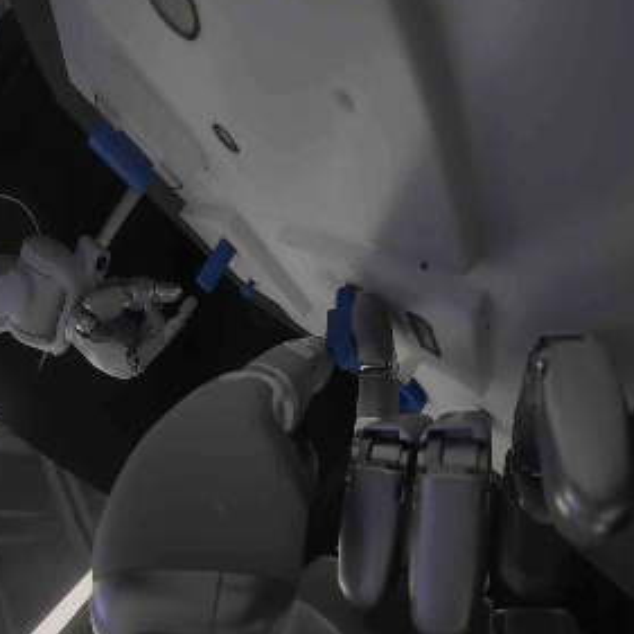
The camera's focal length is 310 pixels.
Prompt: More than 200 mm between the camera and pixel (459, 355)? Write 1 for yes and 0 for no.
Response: 0

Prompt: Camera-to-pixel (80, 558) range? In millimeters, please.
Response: 1374 mm

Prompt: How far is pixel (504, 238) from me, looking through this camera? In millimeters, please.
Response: 63 mm

